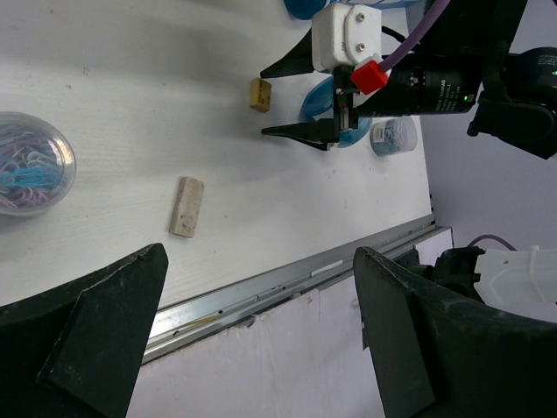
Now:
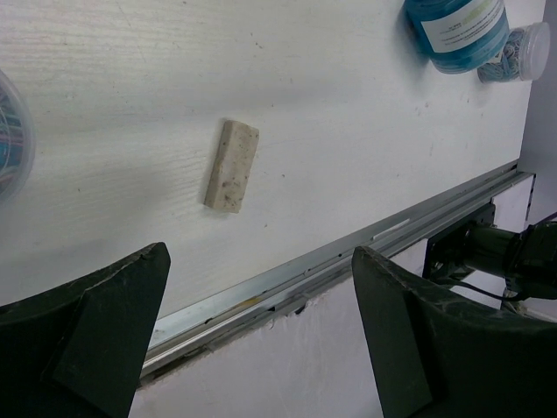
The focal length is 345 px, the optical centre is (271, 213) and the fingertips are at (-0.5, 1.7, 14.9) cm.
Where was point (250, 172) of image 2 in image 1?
[199, 209]
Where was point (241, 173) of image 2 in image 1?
[193, 210]
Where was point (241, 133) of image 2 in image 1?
[191, 184]
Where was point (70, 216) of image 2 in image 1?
[79, 233]
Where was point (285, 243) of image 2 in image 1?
[232, 268]
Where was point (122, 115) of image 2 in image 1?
[115, 172]
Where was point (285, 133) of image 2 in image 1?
[224, 187]
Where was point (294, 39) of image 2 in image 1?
[225, 129]
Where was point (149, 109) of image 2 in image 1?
[132, 169]
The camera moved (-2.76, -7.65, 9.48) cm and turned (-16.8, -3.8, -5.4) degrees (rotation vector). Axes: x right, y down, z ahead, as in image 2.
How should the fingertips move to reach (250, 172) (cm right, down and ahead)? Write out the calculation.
Same point in image 1: (199, 209)
Lens distortion: small
With the camera's turn undone = (199, 209) rotated by (16.8, 3.8, 5.4) degrees = (225, 99)
Parallax in y = 99 - 172 = -73 px
Pixels from centre = 99 - 213 = -114 px
Depth = (focal length * move down - pixels from centre * move ahead) / parallax = (345 * (-7.65) - (-114) * 9.48) / (-73) = (-2639.25 - (-1080.72)) / (-73) = -1558.53 / (-73) = 21.3 cm
Right of the camera = (x - centre x) * depth / focal length = (250 - 271) * 21.3 / 345 = -1.3 cm
Down from the camera = (y - centre y) * depth / focal length = (172 - 213) * 21.3 / 345 = -2.5 cm
Offset = (right, down, depth) - fingertips = (-1.3, -2.5, 21.3) - (-0.5, 1.7, 14.9) = (-0.8, -4.2, 6.4) cm
Between the fingers? no
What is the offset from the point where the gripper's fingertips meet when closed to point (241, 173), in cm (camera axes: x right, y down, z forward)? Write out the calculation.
Same point in image 1: (193, 210)
Lens distortion: small
With the camera's turn undone = (193, 210) rotated by (16.8, 3.8, 5.4) degrees = (219, 100)
Parallax in y = 100 - 173 = -73 px
Pixels from centre = 100 - 213 = -113 px
Depth = (focal length * move down - pixels from centre * move ahead) / parallax = (345 * (-7.65) - (-113) * 9.48) / (-73) = (-2639.25 - (-1071.24)) / (-73) = -1568.01 / (-73) = 21.5 cm
Right of the camera = (x - centre x) * depth / focal length = (241 - 271) * 21.5 / 345 = -1.9 cm
Down from the camera = (y - centre y) * depth / focal length = (173 - 213) * 21.5 / 345 = -2.5 cm
Offset = (right, down, depth) - fingertips = (-1.9, -2.5, 21.5) - (-0.5, 1.7, 14.9) = (-1.4, -4.2, 6.6) cm
Between the fingers? no
